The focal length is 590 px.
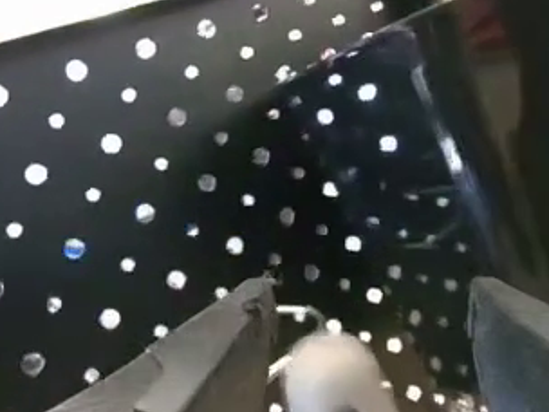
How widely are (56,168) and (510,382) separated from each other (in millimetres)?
152

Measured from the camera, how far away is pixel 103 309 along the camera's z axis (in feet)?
0.641

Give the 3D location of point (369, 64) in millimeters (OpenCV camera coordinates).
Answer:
(30, -44, 180)

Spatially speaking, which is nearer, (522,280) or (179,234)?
(522,280)

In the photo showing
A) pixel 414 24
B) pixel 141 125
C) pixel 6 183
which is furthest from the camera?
pixel 141 125

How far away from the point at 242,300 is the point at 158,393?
0.099 feet

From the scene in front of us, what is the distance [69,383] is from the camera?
189 mm

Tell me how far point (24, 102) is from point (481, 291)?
15.0 cm

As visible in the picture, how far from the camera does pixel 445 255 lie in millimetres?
196

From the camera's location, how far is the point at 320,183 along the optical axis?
0.237 m

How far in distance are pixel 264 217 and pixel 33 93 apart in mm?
89

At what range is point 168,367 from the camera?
71 mm

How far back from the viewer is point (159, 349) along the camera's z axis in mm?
76

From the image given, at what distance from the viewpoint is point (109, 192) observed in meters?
0.198

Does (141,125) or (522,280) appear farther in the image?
(141,125)

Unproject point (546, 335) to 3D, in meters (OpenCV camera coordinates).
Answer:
(0.037, 0.018, 0.077)

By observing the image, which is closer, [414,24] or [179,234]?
[414,24]

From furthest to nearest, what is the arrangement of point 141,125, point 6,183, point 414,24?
point 141,125 > point 6,183 > point 414,24

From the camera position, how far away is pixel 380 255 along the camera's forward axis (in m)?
0.230

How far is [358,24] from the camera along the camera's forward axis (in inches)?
9.85

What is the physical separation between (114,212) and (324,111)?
0.265ft

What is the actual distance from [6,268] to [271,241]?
91 mm

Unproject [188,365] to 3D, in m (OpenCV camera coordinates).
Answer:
(-0.010, 0.019, 0.071)
